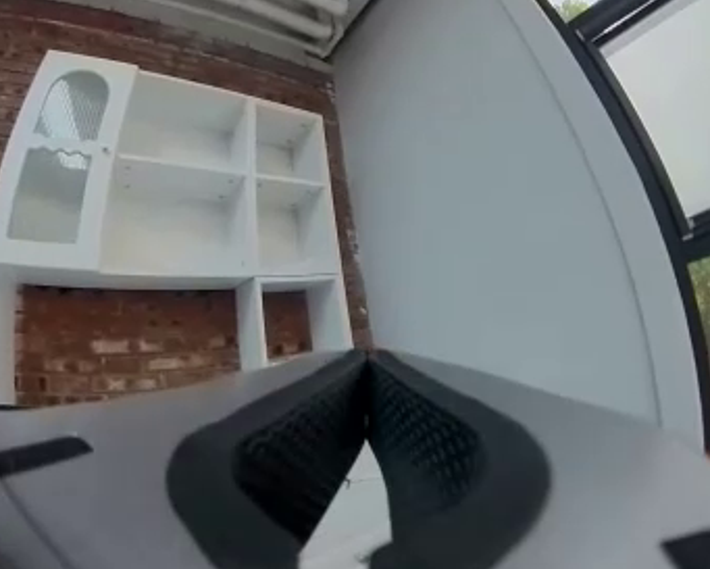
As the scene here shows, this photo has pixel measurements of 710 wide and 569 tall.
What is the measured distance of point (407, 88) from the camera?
3.734 ft

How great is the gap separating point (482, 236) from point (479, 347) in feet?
1.164

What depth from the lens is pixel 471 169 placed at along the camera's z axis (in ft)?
3.129

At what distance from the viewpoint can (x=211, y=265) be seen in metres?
1.043

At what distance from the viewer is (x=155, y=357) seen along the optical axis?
37.54 inches

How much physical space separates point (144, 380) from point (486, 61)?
1540 millimetres

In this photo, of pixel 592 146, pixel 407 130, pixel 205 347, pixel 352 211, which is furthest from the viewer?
pixel 352 211

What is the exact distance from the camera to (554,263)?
77.9 centimetres

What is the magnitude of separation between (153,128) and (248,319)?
2.553 ft

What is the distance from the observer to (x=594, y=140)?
0.626 m

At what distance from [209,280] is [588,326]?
102.5cm

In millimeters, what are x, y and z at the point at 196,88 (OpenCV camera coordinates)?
(-544, -620, 847)

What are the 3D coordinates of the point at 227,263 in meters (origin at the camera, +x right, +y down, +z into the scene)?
(-0.439, -0.059, 1.061)

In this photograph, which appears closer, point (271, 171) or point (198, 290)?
point (198, 290)

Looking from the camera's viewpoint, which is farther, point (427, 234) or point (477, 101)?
point (427, 234)

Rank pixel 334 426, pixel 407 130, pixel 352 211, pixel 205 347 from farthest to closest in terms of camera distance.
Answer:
1. pixel 352 211
2. pixel 407 130
3. pixel 205 347
4. pixel 334 426

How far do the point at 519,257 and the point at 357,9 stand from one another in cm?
153.7

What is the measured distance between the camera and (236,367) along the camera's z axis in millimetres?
1098

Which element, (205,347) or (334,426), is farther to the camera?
(205,347)

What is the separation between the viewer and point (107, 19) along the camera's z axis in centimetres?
87.2

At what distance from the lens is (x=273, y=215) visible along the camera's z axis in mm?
1203

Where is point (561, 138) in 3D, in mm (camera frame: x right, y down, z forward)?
(575, -371, 703)

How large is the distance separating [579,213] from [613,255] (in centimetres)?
13.8
